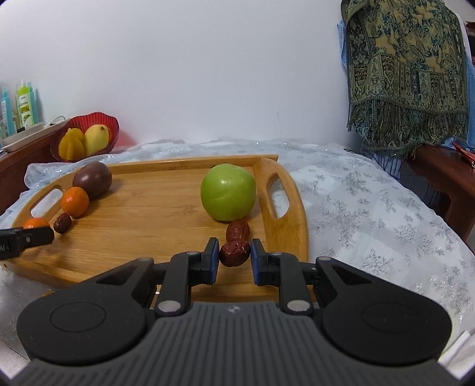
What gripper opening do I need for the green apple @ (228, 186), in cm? 5.6 centimeters
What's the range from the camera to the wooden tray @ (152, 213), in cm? 25.2 centimeters
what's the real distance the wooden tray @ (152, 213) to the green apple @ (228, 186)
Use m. 0.107 meters
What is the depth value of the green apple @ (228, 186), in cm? 21.0 centimeters
